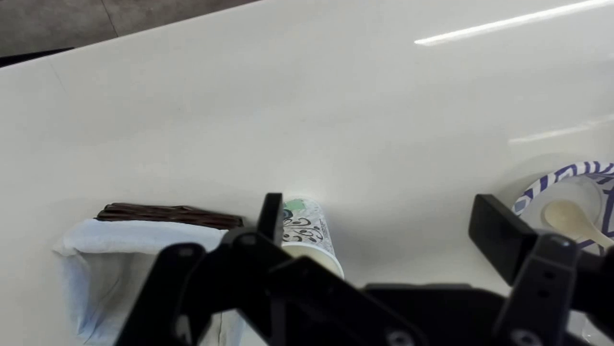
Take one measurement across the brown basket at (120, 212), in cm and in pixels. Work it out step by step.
True span ≈ 15.6 cm
Edge pixels: (102, 210), (242, 220)
Span in the image = √((242 − 102)² + (220 − 210)²) = 140 px
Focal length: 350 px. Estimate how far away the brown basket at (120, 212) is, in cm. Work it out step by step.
Distance from the camera = focal length × true span / span in the image = 350 × 15.6 / 140 = 39.0 cm
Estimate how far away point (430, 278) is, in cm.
45.6
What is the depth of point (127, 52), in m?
0.341
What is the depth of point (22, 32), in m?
1.102
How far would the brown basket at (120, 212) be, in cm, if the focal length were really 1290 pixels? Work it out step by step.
Distance from the camera = focal length × true span / span in the image = 1290 × 15.6 / 140 = 143.7 cm
